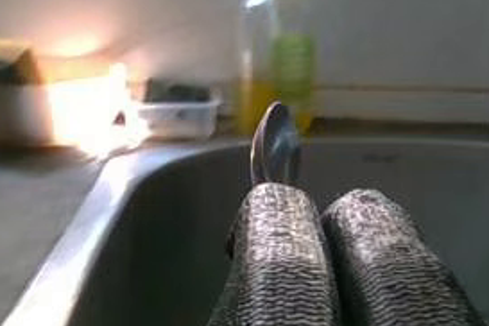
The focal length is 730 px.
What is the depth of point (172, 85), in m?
0.681
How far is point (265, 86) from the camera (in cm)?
62.0
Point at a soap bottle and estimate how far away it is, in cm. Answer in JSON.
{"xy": [278, 47], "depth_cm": 61.0}
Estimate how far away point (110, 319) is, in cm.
41.8
